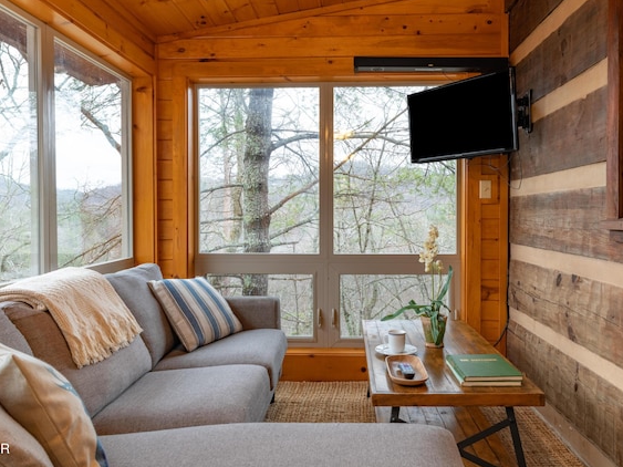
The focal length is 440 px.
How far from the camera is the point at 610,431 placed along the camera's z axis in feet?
6.07

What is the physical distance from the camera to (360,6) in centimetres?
307

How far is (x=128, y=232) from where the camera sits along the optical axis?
3092 millimetres

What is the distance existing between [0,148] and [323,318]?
218 centimetres

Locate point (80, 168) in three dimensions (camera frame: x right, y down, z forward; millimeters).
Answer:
(-1333, -373, 2552)

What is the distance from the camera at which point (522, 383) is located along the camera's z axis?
1712mm

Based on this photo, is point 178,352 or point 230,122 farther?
point 230,122

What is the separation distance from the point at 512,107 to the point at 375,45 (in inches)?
41.7

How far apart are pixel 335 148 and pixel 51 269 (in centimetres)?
195

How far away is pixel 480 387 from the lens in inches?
65.6

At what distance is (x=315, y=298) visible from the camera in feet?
10.6

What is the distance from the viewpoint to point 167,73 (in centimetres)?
318

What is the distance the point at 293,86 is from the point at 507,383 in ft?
7.92

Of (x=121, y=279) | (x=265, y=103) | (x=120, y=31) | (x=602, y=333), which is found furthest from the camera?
(x=265, y=103)

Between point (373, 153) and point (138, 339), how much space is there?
6.59 feet

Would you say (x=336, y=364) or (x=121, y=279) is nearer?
(x=121, y=279)

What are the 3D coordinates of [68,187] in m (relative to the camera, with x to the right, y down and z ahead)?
(-1.34, -0.25, 2.44)

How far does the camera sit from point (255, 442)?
1274 millimetres

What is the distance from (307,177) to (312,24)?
1.07 metres

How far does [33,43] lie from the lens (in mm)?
2202

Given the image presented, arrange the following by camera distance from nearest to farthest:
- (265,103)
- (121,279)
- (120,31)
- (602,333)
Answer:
(602,333) < (121,279) < (120,31) < (265,103)

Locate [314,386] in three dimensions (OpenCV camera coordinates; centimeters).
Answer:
(2, 105, 302)
